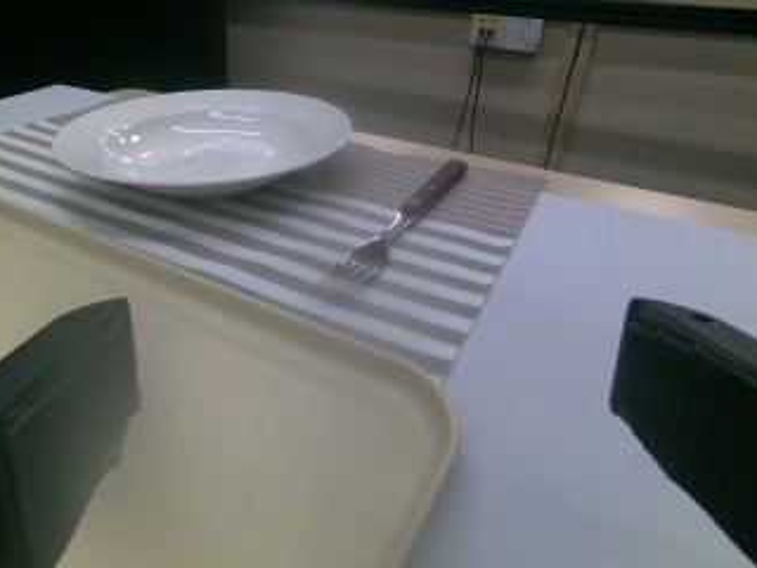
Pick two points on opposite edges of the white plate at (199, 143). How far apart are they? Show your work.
Real size ~ 19.8 cm
Edge pixels: (55, 143), (344, 143)
Size in the image = 344 - 55 = 289 px
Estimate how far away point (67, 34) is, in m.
0.931
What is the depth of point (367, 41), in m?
1.436
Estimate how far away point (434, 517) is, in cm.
16.4
